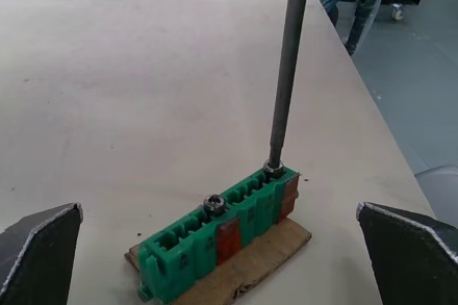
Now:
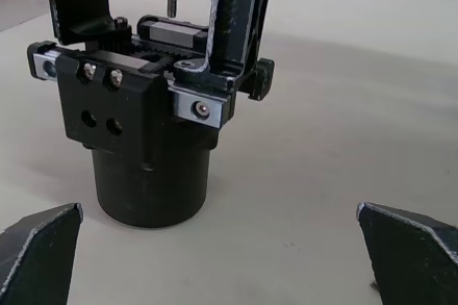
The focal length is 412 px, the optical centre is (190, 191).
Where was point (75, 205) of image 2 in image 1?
on the gripper
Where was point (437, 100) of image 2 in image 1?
out of view
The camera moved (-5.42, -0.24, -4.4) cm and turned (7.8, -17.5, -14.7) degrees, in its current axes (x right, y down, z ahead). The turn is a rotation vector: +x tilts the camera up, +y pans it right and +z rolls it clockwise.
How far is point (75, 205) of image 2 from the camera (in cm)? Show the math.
In image 1: it moves with the camera, so can't triangulate
Depth: about 10.2 cm
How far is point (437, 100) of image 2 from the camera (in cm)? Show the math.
In image 1: out of view, so can't triangulate
Depth: about 26.3 cm
